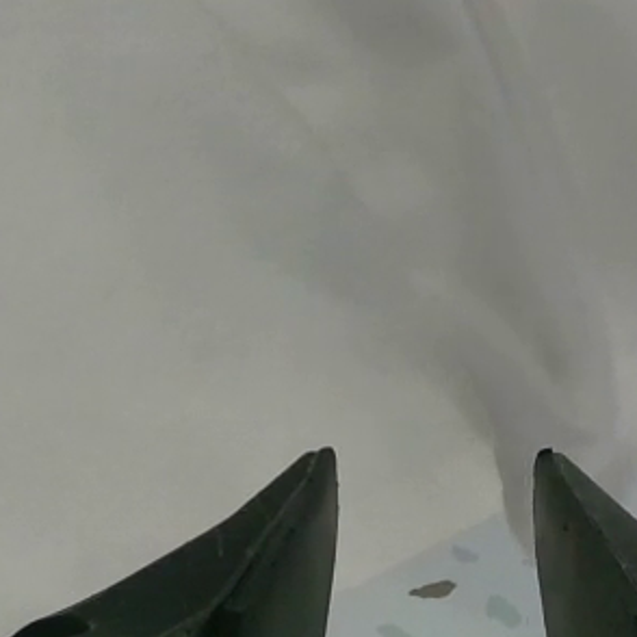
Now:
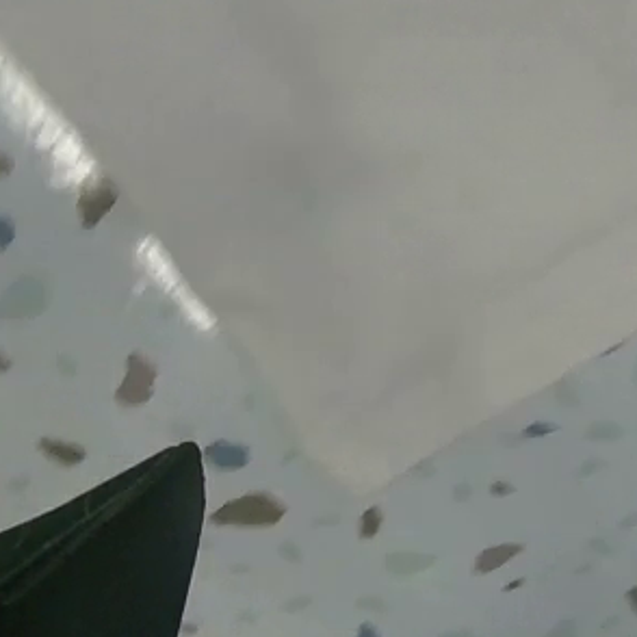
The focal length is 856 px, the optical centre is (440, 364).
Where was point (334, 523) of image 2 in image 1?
out of view
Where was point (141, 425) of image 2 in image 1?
out of view
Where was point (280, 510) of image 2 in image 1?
out of view
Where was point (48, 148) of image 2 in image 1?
out of view
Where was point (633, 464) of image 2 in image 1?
out of view
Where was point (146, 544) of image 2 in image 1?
on the gripper
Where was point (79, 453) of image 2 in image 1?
out of view
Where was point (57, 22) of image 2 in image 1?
out of view
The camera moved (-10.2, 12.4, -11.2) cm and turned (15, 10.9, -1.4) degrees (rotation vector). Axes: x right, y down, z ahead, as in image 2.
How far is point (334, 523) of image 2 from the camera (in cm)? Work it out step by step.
Same point in image 1: out of view, so can't triangulate
Depth ~ 32.7 cm
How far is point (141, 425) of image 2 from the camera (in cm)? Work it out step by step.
Same point in image 1: out of view, so can't triangulate
Depth ~ 29.3 cm
